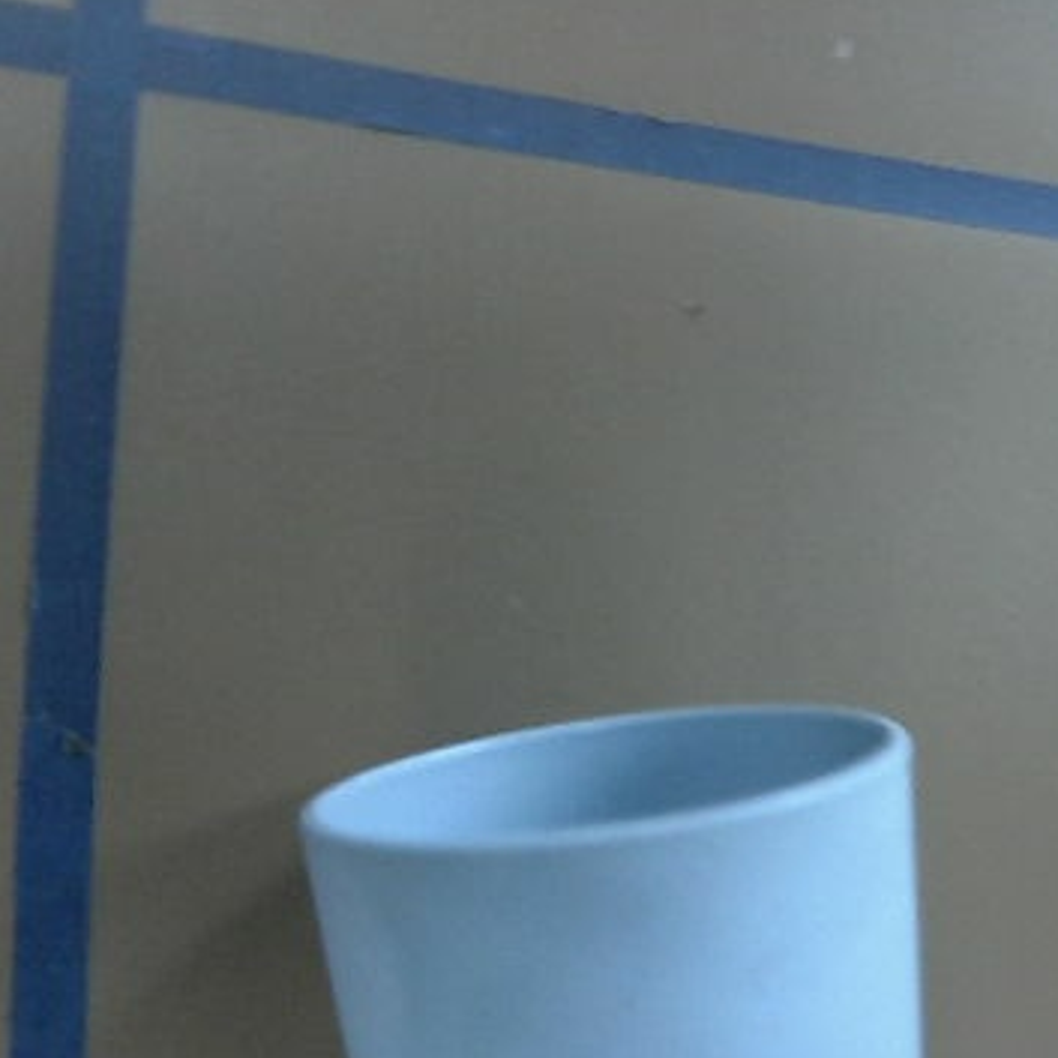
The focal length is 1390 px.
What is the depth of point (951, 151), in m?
0.245
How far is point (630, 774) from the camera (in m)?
0.208
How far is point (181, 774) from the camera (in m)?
0.202
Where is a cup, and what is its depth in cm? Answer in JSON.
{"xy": [624, 945], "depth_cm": 15.0}
